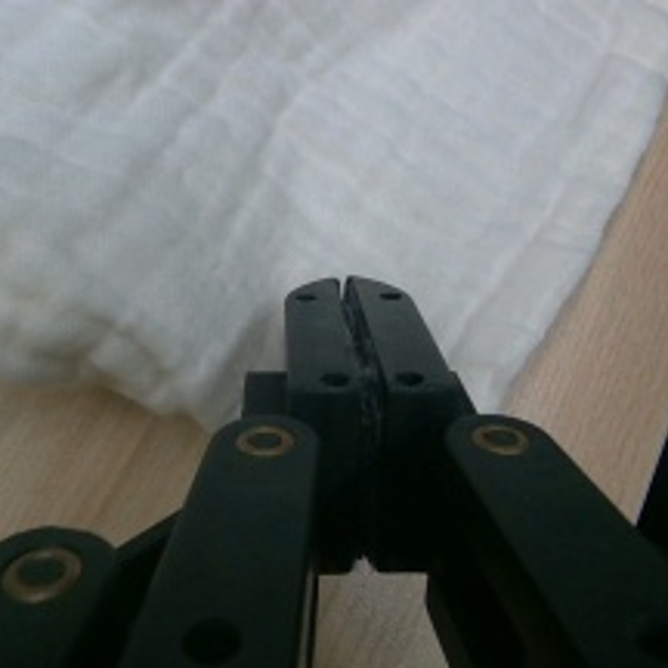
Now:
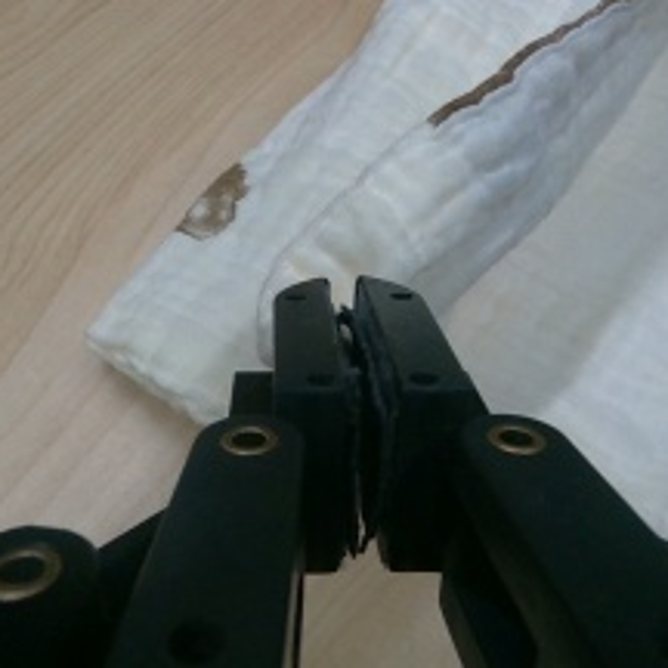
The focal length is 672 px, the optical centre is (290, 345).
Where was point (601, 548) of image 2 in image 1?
on the gripper
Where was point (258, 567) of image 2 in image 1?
on the gripper
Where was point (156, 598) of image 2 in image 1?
on the gripper
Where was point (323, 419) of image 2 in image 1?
on the gripper
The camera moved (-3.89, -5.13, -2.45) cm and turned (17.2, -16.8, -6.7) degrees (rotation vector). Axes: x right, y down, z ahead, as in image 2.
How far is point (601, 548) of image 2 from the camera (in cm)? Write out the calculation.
Match in image 1: it moves with the camera, so can't triangulate
Depth by eye: about 5.9 cm
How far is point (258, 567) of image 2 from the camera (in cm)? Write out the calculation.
Match in image 1: it moves with the camera, so can't triangulate
Depth by eye: about 5.8 cm
